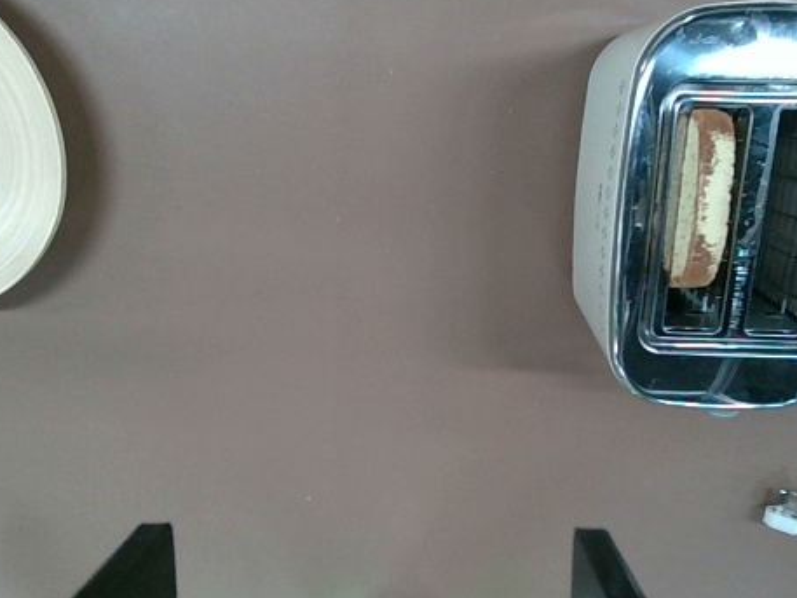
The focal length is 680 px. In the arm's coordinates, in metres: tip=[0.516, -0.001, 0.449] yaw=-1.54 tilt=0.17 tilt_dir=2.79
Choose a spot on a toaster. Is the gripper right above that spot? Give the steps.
Toaster: at (740, 119)
Going straight down, the gripper lands at: (438, 228)
Gap right in the image: about 0.187 m
Gap up in the image: about 0.095 m
Image right, in the arm's axes = (cos(yaw), sin(yaw)) = (cos(-1.54), sin(-1.54)) = (0.031, -1.000)
Image up, in the arm's axes = (-sin(yaw), cos(yaw)) = (1.000, 0.031)
Move = gap right * image right + gap up * image up = 0.187 * (0.031, -1.000) + 0.095 * (1.000, 0.031) = (0.101, -0.184) m
Target = tip + move = (0.516, -0.001) + (0.101, -0.184) = (0.617, -0.185) m
Distance to move = sqrt(0.101^2 + (-0.184)^2) = 0.210 m
Lined up (within 0.02 m)? 0.210 >= 0.02, so no
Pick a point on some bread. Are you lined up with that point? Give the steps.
Bread: at (701, 185)
Going straight down, the gripper lands at: (438, 228)
Gap right in the image: about 0.151 m
Gap up in the image: about 0.060 m
Image right, in the arm's axes = (cos(yaw), sin(yaw)) = (cos(-1.54), sin(-1.54)) = (0.031, -1.000)
Image up, in the arm's axes = (-sin(yaw), cos(yaw)) = (1.000, 0.031)
Move = gap right * image right + gap up * image up = 0.151 * (0.031, -1.000) + 0.060 * (1.000, 0.031) = (0.065, -0.149) m
Target = tip + move = (0.516, -0.001) + (0.065, -0.149) = (0.581, -0.150) m
Distance to move = sqrt(0.065^2 + (-0.149)^2) = 0.163 m
Lined up (within 0.02 m)? 0.163 >= 0.02, so no
